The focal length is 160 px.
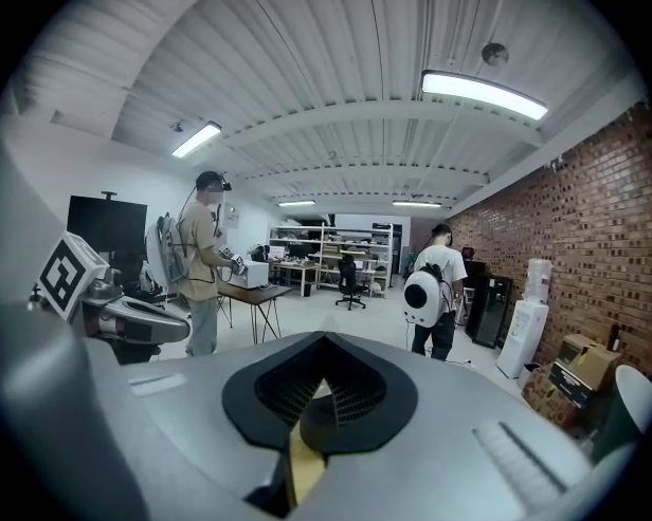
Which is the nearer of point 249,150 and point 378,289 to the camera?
point 249,150

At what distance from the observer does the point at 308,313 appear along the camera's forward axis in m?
2.823

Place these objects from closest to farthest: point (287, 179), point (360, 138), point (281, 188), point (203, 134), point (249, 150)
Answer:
point (203, 134), point (360, 138), point (249, 150), point (287, 179), point (281, 188)

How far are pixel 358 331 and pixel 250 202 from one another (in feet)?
14.288

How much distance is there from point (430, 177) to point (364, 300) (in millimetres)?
3146

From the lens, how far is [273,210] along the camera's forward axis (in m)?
5.320

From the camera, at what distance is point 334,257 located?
14.731 feet

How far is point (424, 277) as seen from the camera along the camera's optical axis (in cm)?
96.8

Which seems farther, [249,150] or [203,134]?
[249,150]

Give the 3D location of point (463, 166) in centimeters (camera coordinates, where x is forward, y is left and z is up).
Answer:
(209.5, -247.6, 171.8)

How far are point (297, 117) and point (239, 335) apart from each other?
2913mm

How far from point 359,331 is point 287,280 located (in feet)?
9.813

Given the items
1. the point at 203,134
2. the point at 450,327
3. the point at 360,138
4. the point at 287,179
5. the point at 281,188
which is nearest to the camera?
the point at 450,327

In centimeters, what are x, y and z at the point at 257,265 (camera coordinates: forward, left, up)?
(158.8, 71.1, -5.5)

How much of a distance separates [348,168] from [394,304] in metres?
3.205

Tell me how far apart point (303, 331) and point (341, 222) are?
3965 mm

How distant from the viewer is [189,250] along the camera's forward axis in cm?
86.5

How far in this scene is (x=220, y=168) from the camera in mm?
3059

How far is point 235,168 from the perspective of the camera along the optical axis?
3129mm

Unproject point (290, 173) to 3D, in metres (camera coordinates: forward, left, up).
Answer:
(3.422, 0.832, 2.030)

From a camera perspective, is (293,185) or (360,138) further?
(293,185)

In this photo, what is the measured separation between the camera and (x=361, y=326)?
2.451 metres

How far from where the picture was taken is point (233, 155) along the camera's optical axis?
259.7 cm
